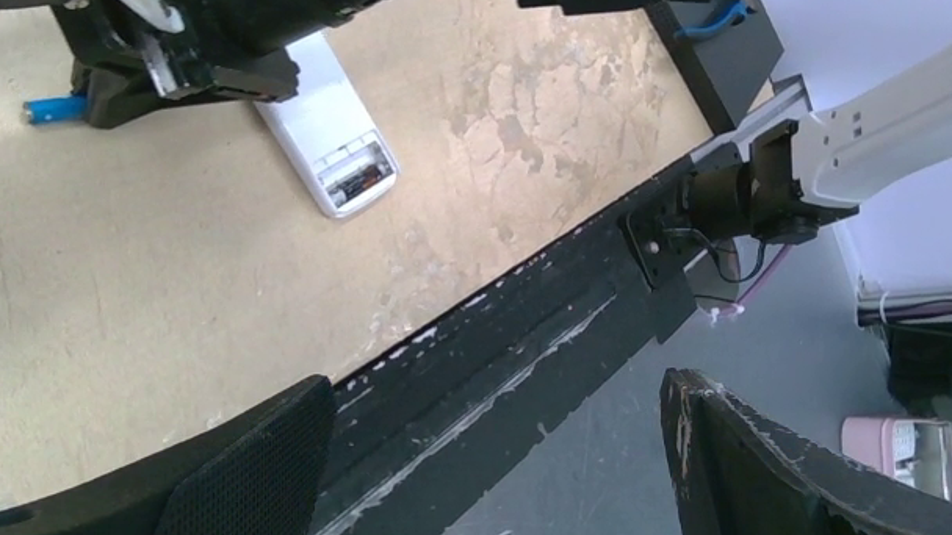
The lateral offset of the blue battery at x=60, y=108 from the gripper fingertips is 205 mm to the left.
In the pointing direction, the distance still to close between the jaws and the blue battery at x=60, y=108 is 169 mm.
